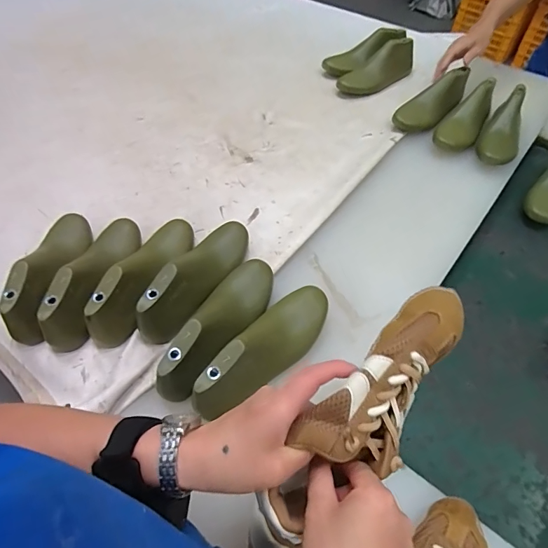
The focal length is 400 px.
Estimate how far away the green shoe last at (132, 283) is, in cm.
61.2
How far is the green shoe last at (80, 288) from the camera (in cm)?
61.0
